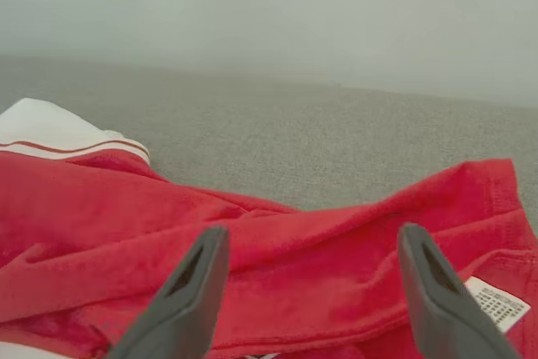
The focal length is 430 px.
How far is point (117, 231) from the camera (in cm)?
22.9
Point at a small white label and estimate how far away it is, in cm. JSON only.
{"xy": [499, 303], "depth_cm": 18.8}
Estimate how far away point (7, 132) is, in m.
0.294
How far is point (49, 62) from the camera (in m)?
0.445
